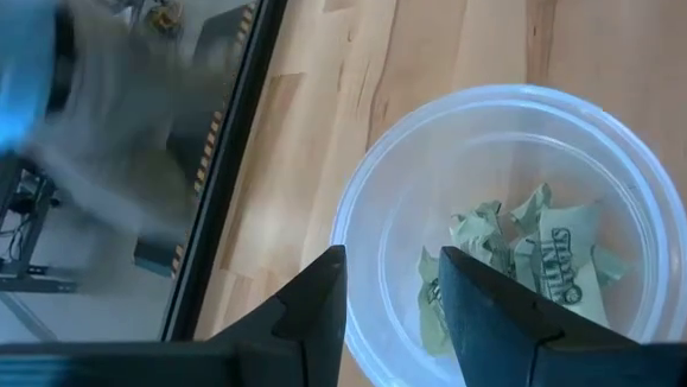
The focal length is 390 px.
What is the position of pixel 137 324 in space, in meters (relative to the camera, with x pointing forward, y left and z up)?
(1.923, 1.019, -0.648)

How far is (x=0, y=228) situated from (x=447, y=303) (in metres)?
2.954

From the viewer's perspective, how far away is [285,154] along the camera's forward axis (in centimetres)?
30.6

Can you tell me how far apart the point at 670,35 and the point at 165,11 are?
9.970ft

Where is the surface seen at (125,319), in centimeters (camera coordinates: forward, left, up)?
(200.8, 112.4, -65.1)

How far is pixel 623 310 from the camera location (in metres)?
0.153

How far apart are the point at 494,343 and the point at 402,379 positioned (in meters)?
0.067

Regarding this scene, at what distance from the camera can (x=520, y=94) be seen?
0.124m

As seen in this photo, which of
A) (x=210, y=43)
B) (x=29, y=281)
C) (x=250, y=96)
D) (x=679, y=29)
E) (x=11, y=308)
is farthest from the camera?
(x=11, y=308)

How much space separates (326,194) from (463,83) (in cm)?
11.4

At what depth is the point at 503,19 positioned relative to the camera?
0.728 feet

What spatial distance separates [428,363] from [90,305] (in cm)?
267.3

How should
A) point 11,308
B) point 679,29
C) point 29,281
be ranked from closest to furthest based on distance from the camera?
point 679,29 < point 29,281 < point 11,308

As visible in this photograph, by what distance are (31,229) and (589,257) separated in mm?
3243

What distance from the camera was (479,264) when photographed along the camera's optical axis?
0.297 feet

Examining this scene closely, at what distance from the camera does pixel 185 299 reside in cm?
31.4

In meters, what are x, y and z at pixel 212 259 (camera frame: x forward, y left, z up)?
(0.324, 0.108, -0.055)

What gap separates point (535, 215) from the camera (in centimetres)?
17.2

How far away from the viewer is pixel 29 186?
2589 millimetres

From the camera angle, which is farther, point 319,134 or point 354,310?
point 319,134

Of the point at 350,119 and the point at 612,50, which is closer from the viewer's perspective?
the point at 612,50

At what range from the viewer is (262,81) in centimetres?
34.8

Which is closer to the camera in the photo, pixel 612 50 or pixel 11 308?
pixel 612 50
